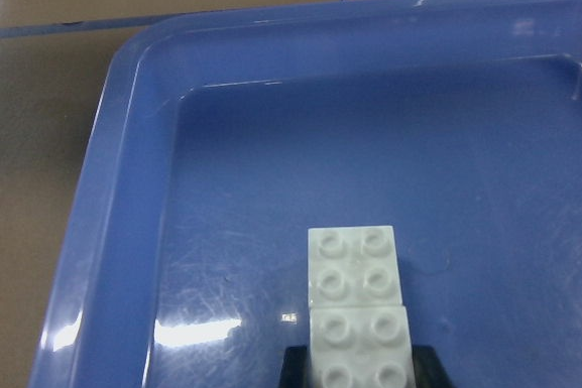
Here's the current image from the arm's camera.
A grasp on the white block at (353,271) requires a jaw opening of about 3.2 cm.
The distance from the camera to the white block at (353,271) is 16.7 cm.
